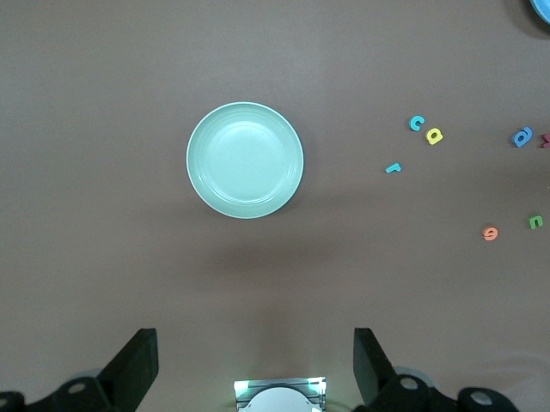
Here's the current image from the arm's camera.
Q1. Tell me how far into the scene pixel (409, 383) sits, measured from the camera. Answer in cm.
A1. Maybe 10 centimeters.

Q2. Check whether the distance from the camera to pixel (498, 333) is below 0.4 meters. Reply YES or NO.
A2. NO.

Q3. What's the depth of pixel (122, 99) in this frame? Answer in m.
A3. It's 0.56 meters away.

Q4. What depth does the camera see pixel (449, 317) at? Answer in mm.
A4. Estimated at 681 millimeters.

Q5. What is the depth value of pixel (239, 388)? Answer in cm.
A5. It's 72 centimeters away.

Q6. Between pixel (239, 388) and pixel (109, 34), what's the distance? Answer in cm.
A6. Just about 72 centimeters.

